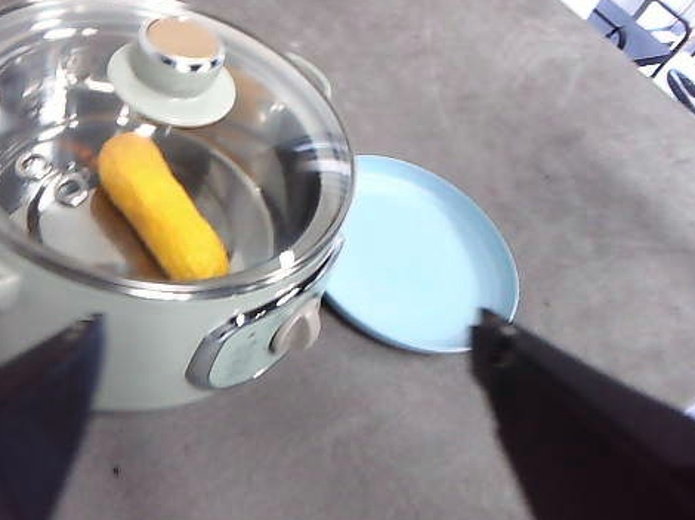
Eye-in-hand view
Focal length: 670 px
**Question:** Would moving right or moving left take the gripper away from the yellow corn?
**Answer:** right

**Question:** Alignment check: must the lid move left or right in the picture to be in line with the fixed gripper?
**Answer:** right

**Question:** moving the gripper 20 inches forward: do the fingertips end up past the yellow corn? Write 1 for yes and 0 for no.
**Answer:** 1

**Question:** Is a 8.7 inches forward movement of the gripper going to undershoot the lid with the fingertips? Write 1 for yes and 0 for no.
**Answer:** 1

